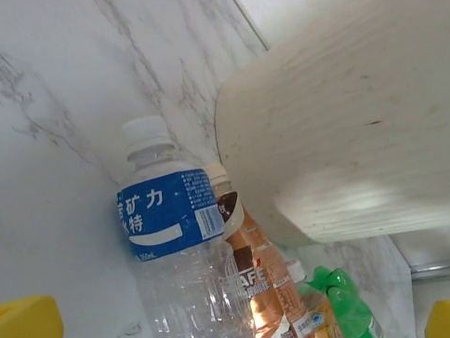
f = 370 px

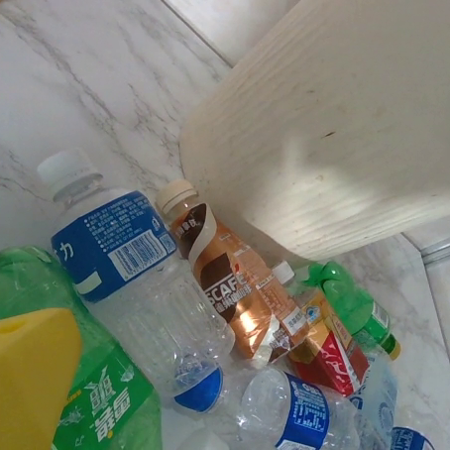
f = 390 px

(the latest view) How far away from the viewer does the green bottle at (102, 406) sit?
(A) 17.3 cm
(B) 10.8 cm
(A) 17.3 cm

